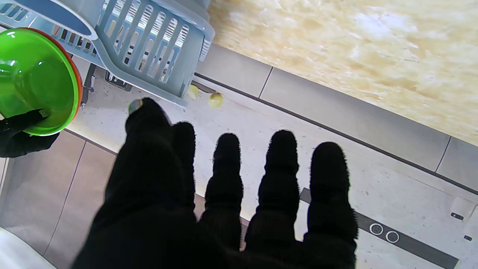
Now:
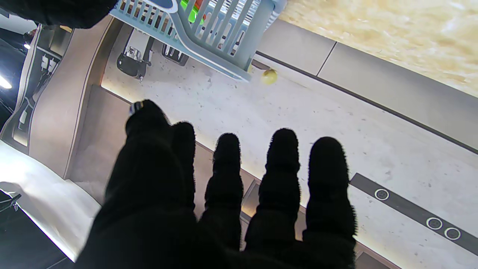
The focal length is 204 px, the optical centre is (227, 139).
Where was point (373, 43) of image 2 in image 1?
[302, 68]
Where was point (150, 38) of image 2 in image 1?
[91, 63]
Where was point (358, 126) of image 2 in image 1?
[301, 143]
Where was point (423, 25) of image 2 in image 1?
[334, 52]
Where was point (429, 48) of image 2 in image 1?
[345, 71]
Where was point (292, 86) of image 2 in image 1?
[238, 108]
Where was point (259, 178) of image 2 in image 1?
hidden
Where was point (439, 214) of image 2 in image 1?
[379, 220]
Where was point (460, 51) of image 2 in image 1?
[367, 73]
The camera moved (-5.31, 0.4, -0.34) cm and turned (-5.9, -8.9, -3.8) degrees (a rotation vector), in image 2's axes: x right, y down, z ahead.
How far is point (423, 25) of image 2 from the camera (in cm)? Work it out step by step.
Same point in image 1: (334, 52)
Lens distortion: too large to triangulate
Depth ≈ 30.9 cm
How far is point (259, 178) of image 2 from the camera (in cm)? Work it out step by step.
Same point in image 1: hidden, so can't triangulate
Depth ≈ 63.4 cm
